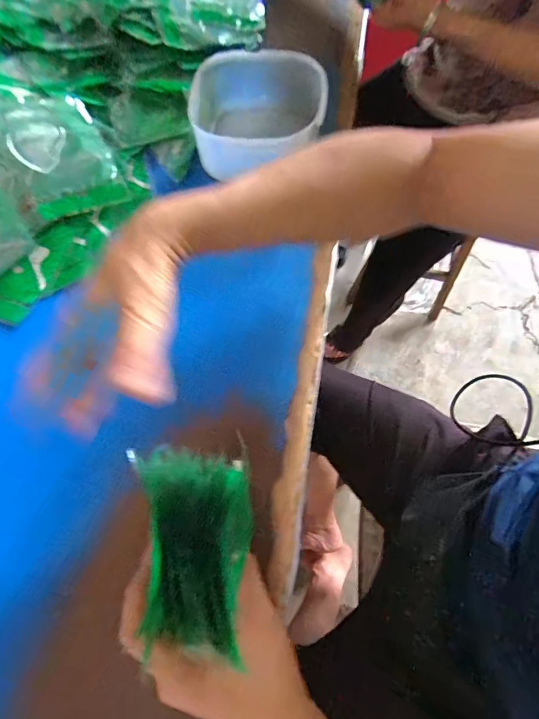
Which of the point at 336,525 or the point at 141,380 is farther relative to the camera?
the point at 336,525

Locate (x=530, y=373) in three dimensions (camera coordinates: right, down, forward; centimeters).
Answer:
(77.5, 4.2, 111.5)

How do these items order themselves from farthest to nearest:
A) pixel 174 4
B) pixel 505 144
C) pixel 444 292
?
pixel 444 292 > pixel 174 4 > pixel 505 144

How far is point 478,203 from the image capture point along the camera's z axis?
277mm

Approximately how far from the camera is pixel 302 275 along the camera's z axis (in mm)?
361

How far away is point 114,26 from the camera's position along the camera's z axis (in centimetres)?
54.8

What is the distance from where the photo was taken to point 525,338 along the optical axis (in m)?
1.159

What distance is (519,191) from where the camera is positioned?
25.7 centimetres

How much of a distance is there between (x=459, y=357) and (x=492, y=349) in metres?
0.107

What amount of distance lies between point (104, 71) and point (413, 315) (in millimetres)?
999

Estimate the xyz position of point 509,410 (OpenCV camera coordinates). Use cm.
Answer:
(68.0, 14.4, 106.2)

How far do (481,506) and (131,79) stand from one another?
2.390 ft

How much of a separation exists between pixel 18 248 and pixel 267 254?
1.010 ft

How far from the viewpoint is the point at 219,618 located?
197 mm

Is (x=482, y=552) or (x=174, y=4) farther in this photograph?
(x=174, y=4)

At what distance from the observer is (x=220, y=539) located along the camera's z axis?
0.725 ft

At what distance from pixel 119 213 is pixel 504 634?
2.042ft

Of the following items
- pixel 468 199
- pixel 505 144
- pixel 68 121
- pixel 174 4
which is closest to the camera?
pixel 505 144

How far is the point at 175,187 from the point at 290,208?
252 mm

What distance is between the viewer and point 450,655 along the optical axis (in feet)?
1.297

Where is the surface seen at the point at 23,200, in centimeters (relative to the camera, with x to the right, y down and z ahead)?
(-28.4, -18.4, 43.3)

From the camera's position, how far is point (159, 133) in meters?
0.517

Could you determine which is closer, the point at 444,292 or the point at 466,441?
the point at 466,441
